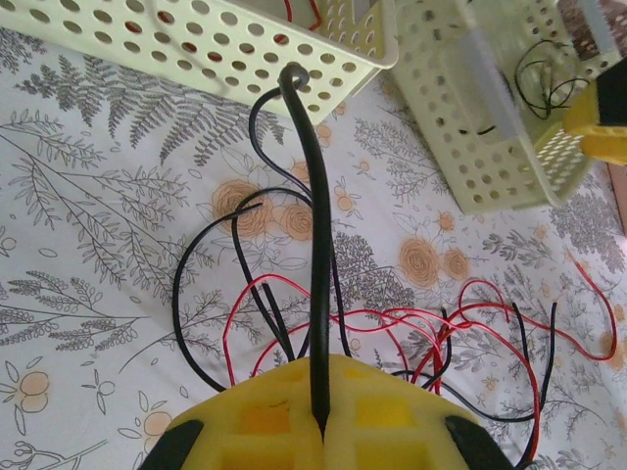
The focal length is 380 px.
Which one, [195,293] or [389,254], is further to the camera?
[389,254]

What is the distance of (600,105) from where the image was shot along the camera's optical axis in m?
0.259

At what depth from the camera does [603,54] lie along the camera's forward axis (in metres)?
0.432

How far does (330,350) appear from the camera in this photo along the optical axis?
9.62 inches

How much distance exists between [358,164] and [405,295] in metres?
0.108

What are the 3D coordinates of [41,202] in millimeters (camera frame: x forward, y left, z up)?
(194, 142, 17)

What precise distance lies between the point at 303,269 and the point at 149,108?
14.2 cm

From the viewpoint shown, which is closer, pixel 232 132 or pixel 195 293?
pixel 195 293

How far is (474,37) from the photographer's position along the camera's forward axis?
0.842 feet

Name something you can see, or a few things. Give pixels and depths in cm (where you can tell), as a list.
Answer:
- pale yellow perforated plastic basket (196,59): 22.6 cm
- thin black cable (315,245)

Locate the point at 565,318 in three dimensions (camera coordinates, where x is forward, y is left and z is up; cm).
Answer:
(37.3, -24.5, -8.2)

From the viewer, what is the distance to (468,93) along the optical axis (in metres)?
0.280

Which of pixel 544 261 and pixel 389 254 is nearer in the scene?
pixel 389 254

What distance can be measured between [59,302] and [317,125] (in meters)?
0.208

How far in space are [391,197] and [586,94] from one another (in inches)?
6.07

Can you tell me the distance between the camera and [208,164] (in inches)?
9.63

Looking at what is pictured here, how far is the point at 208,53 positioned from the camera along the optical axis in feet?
0.740

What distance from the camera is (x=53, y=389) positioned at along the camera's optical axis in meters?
0.173
